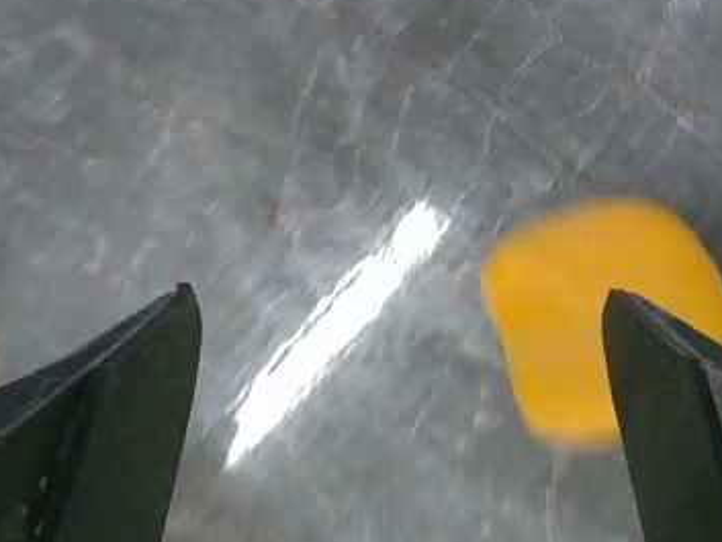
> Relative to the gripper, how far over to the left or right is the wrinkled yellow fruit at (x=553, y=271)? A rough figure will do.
right by 4 cm
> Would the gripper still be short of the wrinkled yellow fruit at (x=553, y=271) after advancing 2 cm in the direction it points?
yes
